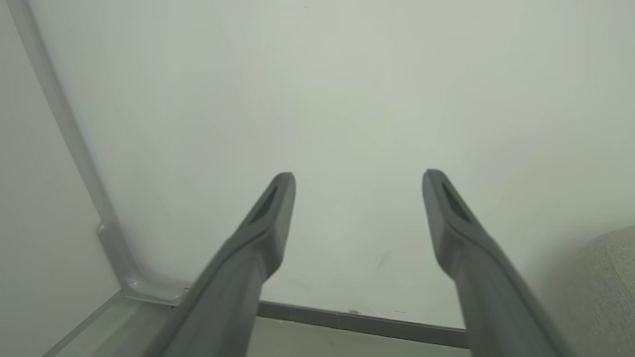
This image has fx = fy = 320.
The point at (94, 165) lies at roughly 697 mm from the camera.
The point at (255, 134) and the point at (424, 97) sit about 267 mm from each other.
Measured from the camera, the point at (79, 35) is 562 mm away.
Between the point at (184, 105) and the point at (290, 281), the one closer to the camera is the point at (184, 105).
The point at (255, 134) is at a depth of 529 mm.
In this photo, of the point at (556, 9) and the point at (424, 97), the one closer to the camera is the point at (556, 9).
